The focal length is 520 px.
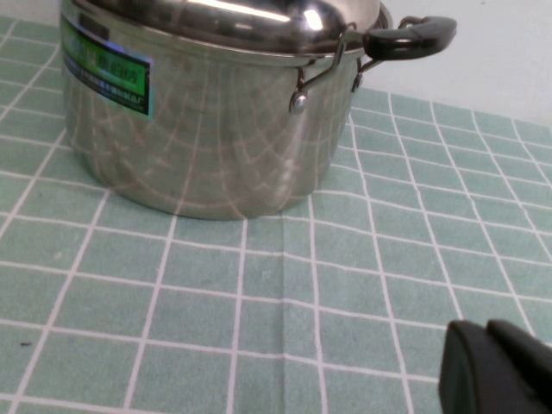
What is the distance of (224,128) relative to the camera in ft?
1.05

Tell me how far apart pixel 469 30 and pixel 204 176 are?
36.5cm

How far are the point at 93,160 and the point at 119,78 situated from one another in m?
0.08

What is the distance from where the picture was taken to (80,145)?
1.195 feet

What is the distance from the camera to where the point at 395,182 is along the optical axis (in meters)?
0.46

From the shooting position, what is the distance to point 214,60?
28.5 centimetres

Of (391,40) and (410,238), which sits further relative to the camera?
(410,238)

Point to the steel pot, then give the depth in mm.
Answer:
(207,121), 314 mm

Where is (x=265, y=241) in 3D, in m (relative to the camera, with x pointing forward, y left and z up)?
(0.361, 0.006, -0.016)

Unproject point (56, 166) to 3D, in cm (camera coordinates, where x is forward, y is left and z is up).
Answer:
(37.2, 15.4, 3.7)

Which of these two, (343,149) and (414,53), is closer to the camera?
(414,53)

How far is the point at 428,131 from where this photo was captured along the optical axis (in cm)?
54.4

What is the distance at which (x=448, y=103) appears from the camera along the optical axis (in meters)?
0.60

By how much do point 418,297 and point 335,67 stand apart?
6.34 inches

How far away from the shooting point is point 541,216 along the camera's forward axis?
0.47 m

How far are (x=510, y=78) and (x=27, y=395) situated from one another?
55.7 cm

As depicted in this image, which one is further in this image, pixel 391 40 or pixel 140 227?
pixel 140 227

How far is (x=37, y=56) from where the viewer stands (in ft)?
1.58
